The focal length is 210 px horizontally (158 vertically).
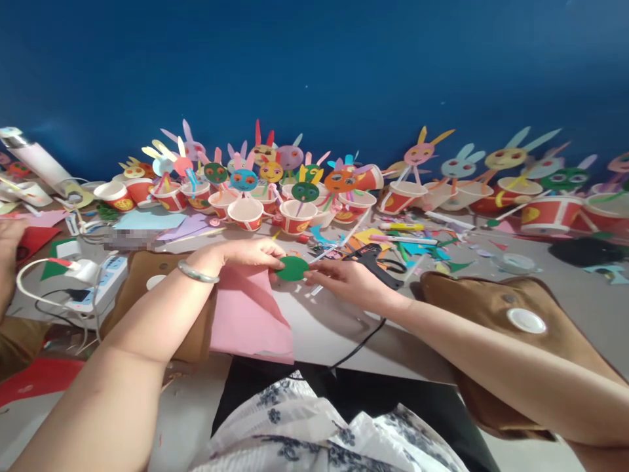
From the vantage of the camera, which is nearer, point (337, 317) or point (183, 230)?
point (337, 317)

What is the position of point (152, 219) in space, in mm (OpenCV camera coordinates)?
(-387, -55, 419)

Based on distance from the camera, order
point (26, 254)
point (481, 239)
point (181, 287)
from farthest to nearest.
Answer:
point (481, 239), point (26, 254), point (181, 287)

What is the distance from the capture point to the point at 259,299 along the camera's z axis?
1.138ft

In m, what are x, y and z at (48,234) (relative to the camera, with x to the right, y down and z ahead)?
(-0.617, -0.005, 0.327)

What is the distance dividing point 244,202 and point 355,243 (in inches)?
10.28

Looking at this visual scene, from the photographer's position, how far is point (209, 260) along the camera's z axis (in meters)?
0.27

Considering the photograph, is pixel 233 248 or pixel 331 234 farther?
pixel 331 234

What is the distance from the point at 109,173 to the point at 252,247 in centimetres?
67.0

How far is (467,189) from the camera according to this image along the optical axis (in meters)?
0.61

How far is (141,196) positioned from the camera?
0.43m

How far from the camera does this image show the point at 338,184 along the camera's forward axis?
438 millimetres

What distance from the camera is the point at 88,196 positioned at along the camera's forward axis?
0.43 meters

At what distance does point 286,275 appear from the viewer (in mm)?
345

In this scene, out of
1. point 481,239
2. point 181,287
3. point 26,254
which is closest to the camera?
point 181,287

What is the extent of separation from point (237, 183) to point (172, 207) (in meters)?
0.22

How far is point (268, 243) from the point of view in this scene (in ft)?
1.07

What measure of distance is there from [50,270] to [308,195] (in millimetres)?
568

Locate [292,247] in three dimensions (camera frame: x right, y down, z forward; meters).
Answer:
(-0.045, 0.032, 0.457)

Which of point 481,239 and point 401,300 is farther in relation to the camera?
point 481,239

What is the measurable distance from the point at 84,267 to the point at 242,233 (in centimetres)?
31.0

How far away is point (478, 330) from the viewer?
11.17 inches

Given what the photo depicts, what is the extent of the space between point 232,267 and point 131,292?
0.17 meters
